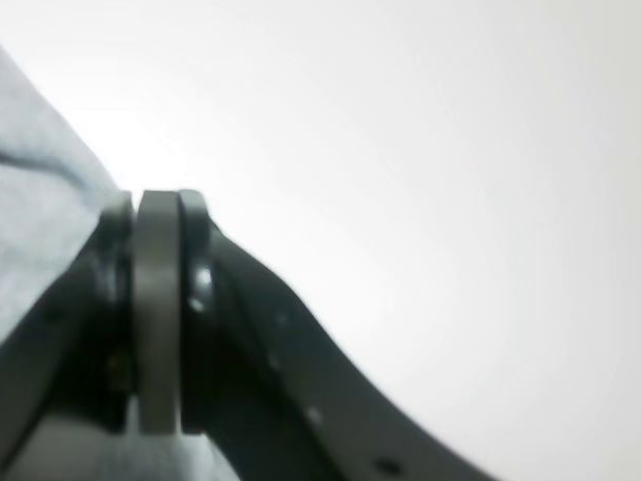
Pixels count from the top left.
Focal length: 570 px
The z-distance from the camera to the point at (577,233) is 0.255 m.
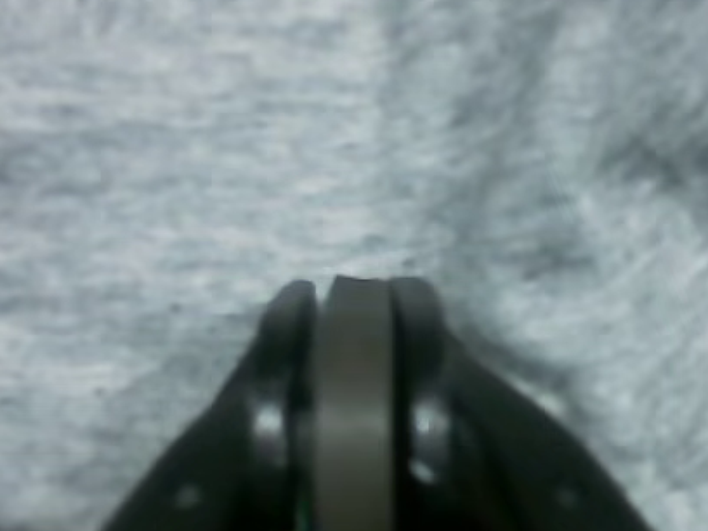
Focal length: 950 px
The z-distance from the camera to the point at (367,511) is 0.091 m.
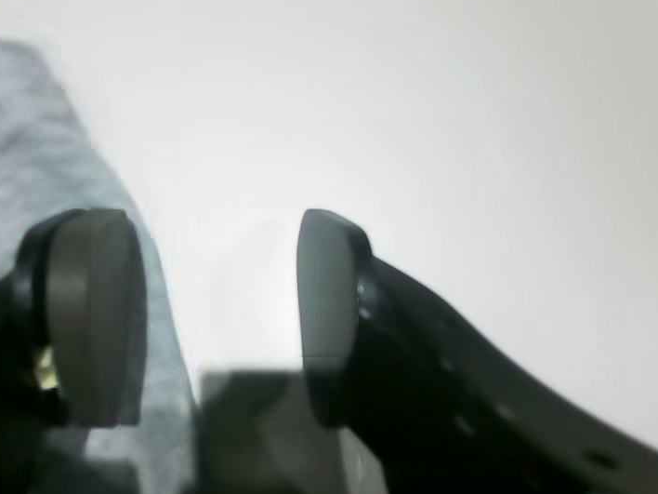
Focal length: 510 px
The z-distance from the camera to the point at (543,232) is 0.129 m.
